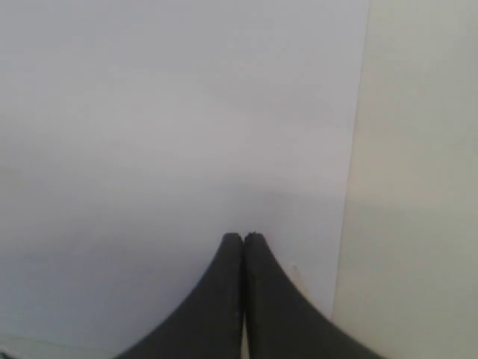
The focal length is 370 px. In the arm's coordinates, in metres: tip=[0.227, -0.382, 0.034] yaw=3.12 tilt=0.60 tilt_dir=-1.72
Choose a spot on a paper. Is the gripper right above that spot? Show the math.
Paper: at (166, 126)
Going straight down, the gripper lands at: (238, 260)
Gap right in the picture ~ -0.029 m
Gap up in the picture ~ 0.052 m
Picture right, in the arm's axes = (cos(yaw), sin(yaw)) = (cos(3.12), sin(3.12)) = (-1.000, 0.022)
Picture up, in the arm's axes = (-sin(yaw), cos(yaw)) = (-0.022, -1.000)
Move = gap right * picture right + gap up * picture up = -0.029 * (-1.000, 0.022) + 0.052 * (-0.022, -1.000) = (0.028, -0.053) m
New position = tip + move = (0.227, -0.382) + (0.028, -0.053) = (0.255, -0.435) m
Length of the move = sqrt(0.028**2 + (-0.053)**2) = 0.060 m
Lined up (within 0.02 m)? 0.060 >= 0.02, so no
